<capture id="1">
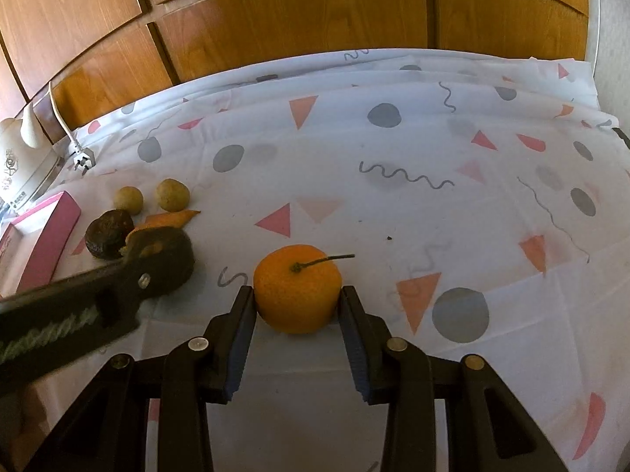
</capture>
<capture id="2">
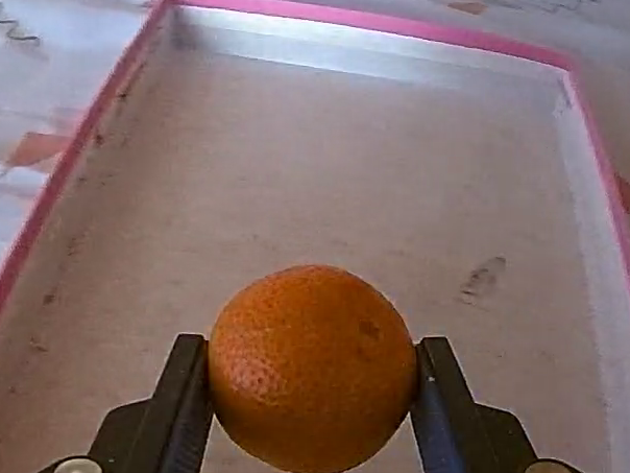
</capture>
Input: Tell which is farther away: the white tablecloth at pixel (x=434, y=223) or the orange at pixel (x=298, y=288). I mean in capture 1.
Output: The white tablecloth
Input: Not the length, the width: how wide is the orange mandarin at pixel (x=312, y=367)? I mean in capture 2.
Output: 37 mm
